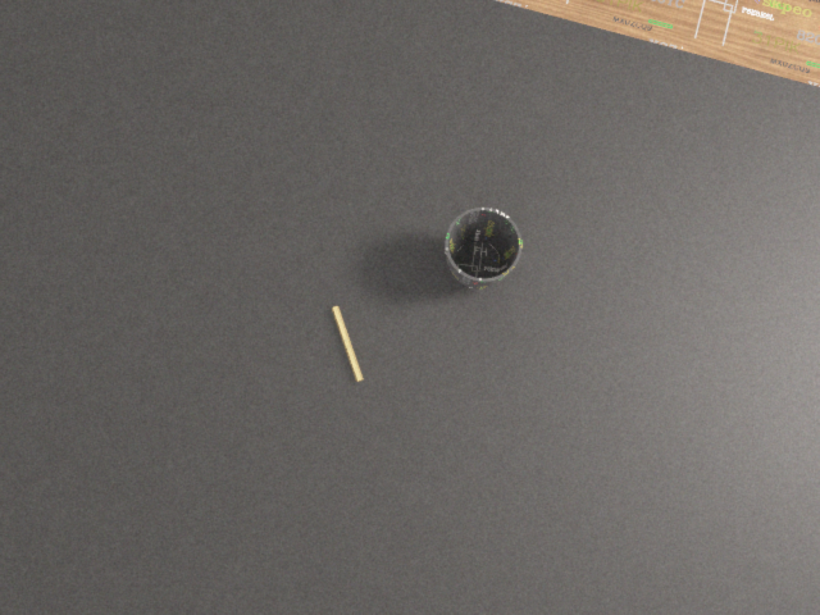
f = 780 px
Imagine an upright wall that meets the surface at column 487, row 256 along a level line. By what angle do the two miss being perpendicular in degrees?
0

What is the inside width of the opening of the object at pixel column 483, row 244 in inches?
2.3

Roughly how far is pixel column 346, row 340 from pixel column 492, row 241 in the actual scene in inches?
6.3

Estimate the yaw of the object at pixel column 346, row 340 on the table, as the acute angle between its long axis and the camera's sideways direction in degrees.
70

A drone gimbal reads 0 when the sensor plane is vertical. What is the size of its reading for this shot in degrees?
79

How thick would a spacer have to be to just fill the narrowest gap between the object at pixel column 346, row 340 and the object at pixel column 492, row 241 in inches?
4.3

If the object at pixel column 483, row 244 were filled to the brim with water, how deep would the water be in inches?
2.6

